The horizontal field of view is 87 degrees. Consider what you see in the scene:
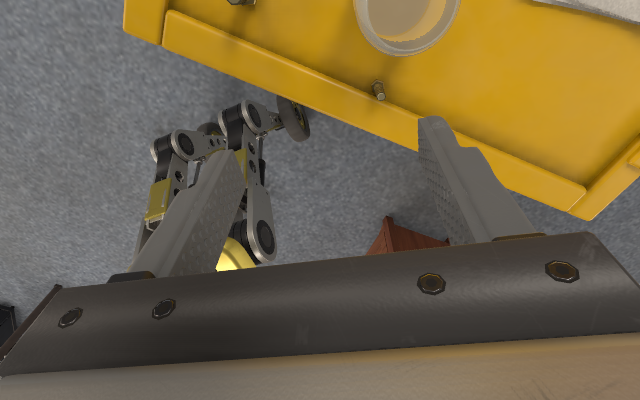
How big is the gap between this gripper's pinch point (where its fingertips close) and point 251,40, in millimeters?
221

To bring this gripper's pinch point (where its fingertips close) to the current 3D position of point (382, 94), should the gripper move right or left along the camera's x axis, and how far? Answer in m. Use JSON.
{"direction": "right", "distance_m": 0.054}

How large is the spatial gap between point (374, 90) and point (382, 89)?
20 mm

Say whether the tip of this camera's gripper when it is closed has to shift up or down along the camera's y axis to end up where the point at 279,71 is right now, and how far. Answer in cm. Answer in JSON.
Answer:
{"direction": "up", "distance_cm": 10.1}

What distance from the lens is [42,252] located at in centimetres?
195.2

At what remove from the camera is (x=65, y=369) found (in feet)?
0.197

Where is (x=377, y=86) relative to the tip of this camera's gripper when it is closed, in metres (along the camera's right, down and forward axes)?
(0.052, -0.088, 0.173)

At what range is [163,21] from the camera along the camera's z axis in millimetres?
304

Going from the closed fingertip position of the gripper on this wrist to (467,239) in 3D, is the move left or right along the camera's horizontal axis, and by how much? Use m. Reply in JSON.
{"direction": "right", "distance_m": 0.035}

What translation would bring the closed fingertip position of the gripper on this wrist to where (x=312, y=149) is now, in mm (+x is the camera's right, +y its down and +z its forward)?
(-36, -207, 1380)

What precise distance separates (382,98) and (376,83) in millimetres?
31

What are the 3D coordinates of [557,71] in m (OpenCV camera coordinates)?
(0.227, -0.123, 0.324)

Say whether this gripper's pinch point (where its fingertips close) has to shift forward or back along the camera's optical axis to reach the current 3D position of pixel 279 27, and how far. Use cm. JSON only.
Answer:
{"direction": "forward", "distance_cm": 16.0}

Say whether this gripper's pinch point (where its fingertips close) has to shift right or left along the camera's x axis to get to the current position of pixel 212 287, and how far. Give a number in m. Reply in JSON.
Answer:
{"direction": "left", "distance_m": 0.024}

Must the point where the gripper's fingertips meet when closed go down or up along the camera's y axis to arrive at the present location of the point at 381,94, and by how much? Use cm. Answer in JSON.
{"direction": "up", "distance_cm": 7.5}

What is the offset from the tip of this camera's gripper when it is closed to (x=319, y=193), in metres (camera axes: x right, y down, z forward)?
(-0.005, -0.011, 1.510)

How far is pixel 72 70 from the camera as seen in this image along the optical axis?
4.502 ft

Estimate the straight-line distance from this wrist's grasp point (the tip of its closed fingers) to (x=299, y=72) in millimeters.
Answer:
198

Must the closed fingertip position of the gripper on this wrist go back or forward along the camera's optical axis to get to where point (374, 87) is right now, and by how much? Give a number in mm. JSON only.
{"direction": "forward", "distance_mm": 179}
